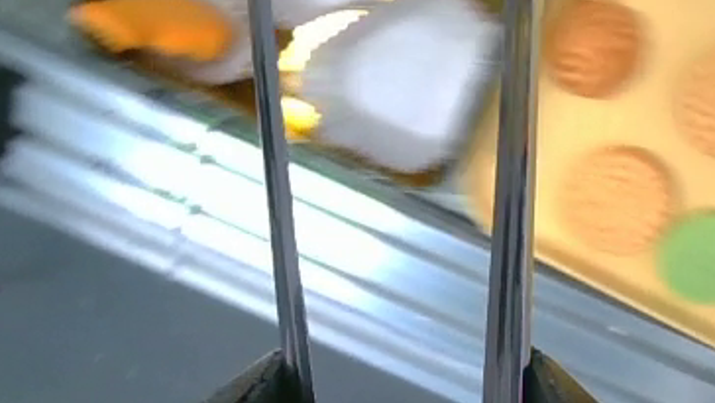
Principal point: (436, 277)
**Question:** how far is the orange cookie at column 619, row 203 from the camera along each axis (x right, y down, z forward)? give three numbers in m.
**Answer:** 0.081, -0.032, 0.342

